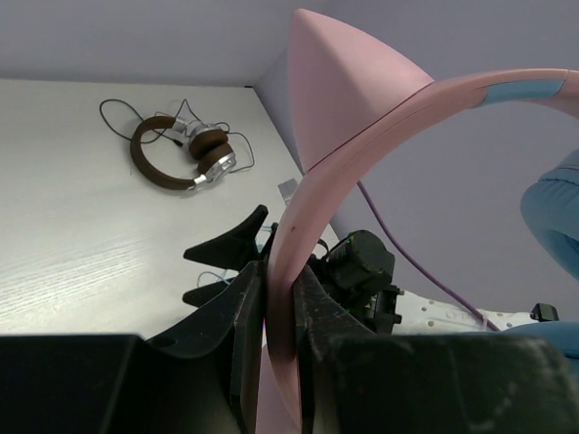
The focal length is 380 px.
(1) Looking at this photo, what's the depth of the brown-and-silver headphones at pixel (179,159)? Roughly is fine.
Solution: 751 mm
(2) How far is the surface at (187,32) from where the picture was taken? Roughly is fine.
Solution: 723 mm
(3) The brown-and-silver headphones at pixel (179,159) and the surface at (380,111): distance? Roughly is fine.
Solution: 692 mm
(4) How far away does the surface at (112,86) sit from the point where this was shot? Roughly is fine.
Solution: 726 mm
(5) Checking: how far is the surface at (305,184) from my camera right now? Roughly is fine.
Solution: 118 mm
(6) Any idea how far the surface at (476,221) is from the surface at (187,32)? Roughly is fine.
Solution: 683 mm
